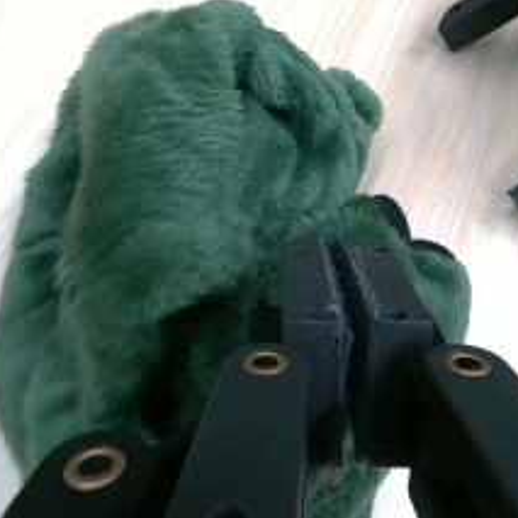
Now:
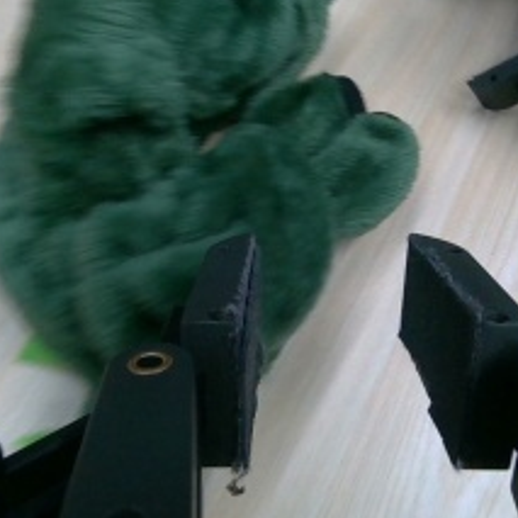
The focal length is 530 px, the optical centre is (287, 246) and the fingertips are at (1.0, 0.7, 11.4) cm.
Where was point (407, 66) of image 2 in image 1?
[435, 163]
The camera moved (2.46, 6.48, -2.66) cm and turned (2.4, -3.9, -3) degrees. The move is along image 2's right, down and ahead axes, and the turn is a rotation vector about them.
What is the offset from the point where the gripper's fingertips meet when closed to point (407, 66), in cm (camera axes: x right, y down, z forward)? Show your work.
Match in image 1: (435, 163)
Lens distortion: small
Corrected for the turn = (435, 163) rotated by (-2.4, 3.9, 3) degrees = (477, 193)
Shift in y = 193 − 66 = 127 px
Pixels from centre = 193 − 246 = -53 px
Depth = (focal length × move down − pixels from centre × move ahead) / shift = (530 × 6.48 − (-53) × (-2.66)) / 127 = (3434.4 − 140.98) / 127 = 3293.42 / 127 = 25.9 cm
Right of the camera = (x − centre x) × depth / focal length = (407 − 287) × 25.9 / 530 = 5.9 cm
Down from the camera = (y − centre y) × depth / focal length = (66 − 246) × 25.9 / 530 = -8.8 cm
Offset = (right, down, depth) − fingertips = (5.9, -8.8, 25.9) − (1.0, 0.7, 11.4) = (4.9, -9.5, 14.5) cm
If I closed now, would that point be between the fingertips? no
